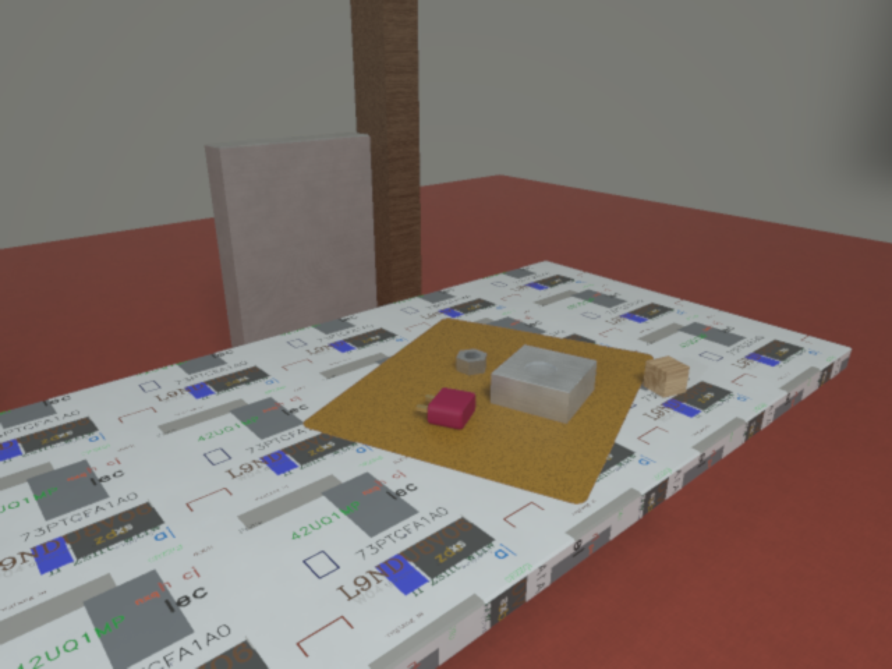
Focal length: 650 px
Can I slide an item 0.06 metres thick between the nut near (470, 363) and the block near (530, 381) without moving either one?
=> no
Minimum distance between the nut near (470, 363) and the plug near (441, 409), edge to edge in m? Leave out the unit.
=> 0.07
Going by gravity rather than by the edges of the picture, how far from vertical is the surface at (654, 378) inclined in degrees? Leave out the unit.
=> 0
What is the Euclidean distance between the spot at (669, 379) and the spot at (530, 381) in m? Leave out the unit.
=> 0.15
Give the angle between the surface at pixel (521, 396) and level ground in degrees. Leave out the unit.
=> 90
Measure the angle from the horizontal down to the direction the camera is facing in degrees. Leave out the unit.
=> 23
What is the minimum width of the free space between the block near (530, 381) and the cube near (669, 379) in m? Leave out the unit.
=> 0.06
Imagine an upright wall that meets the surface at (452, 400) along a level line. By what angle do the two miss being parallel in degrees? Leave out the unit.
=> 89
